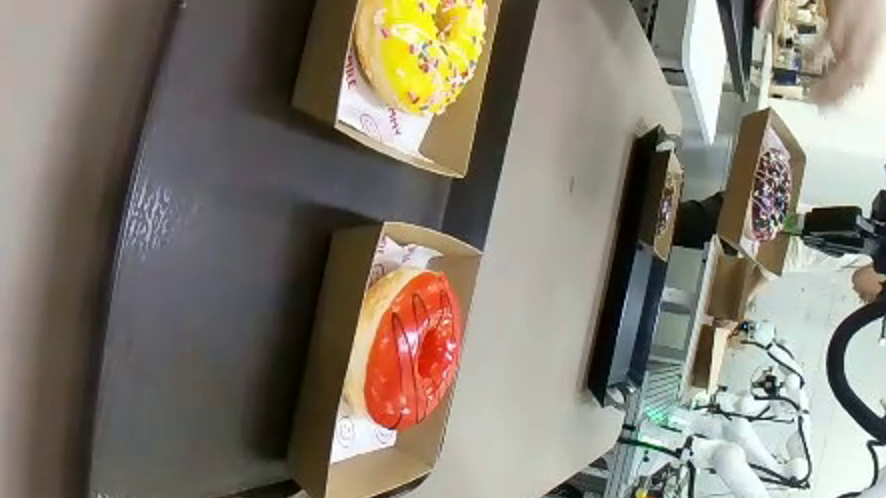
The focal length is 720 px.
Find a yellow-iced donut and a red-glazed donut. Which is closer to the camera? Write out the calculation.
Yellow-iced donut: at (419, 21), depth ~ 32.6 cm
Red-glazed donut: at (407, 351), depth ~ 39.4 cm
Compare the depths: 32.6 < 39.4
Closer to the camera: yellow-iced donut
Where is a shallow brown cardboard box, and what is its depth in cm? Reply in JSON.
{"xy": [447, 149], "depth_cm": 40.6}
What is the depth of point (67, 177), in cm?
21.5
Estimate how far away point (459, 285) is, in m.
0.464
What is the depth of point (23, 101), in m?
0.191
